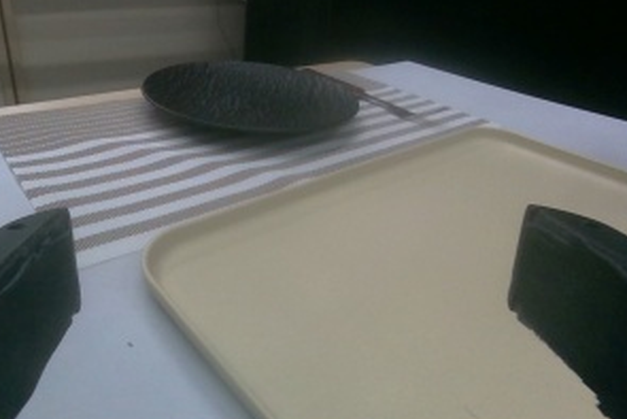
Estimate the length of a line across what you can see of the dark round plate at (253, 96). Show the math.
True size ≈ 20.4 cm
Opposite edges: (143, 85), (358, 109)
Size in the image = √((358 - 143)² + (109 - 85)²) = 216 px
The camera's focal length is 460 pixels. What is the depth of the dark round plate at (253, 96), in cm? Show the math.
Distance = focal length · true size / size in the image = 460 · 20.4 / 216 = 43.4 cm
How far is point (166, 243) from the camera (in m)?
0.249
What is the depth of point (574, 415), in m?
0.179
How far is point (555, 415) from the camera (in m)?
0.178
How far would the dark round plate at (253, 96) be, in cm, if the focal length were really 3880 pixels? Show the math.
Distance = focal length · true size / size in the image = 3880 · 20.4 / 216 = 366.4 cm
